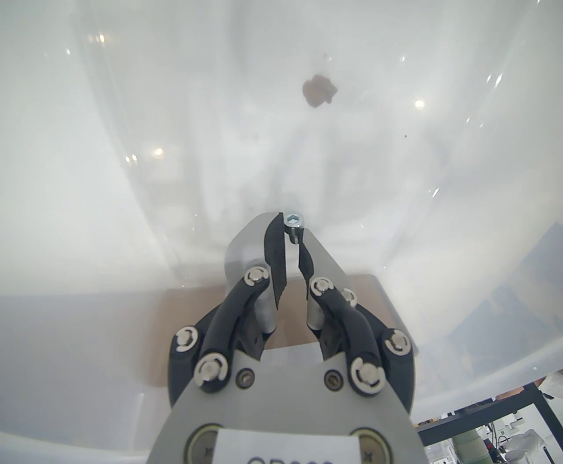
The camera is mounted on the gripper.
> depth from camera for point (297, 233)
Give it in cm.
12.8cm
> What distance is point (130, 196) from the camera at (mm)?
100mm
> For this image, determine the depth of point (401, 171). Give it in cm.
11.9cm
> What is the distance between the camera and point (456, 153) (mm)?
118mm
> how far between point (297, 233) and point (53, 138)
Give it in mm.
120mm
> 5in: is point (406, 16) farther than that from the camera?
nope
